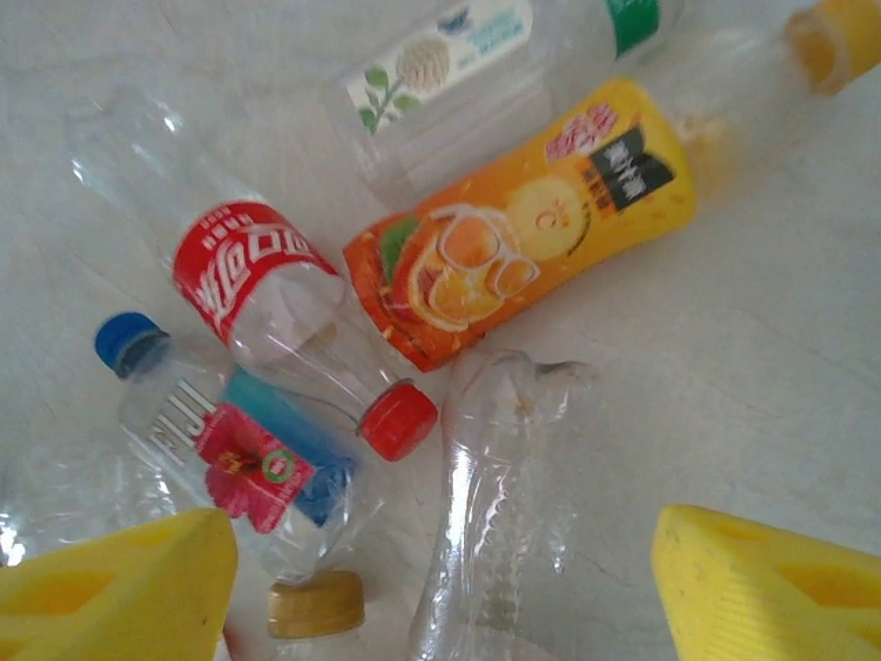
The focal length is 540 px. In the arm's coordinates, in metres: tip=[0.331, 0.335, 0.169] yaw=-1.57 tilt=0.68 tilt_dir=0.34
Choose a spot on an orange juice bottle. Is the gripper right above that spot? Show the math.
Orange juice bottle: pixel (530, 234)
Going straight down, the gripper lands at: (520, 479)
Gap right in the picture ≈ 0.009 m
Gap up in the picture ≈ 0.085 m
Picture right, in the arm's axes = (cos(yaw), sin(yaw)) = (cos(-1.57), sin(-1.57)) = (0.001, -1.000)
Picture up, in the arm's axes = (-sin(yaw), cos(yaw)) = (1.000, 0.001)
Move = gap right × picture right + gap up × picture up = 0.009 × (0.001, -1.000) + 0.085 × (1.000, 0.001) = (0.085, -0.009) m
Goal = tip + move = (0.331, 0.335) + (0.085, -0.009) = (0.416, 0.326) m
Distance to move = √(0.085² + (-0.009)²) = 0.085 m
Lined up (within 0.02 m)? 0.085 ≥ 0.02, so no
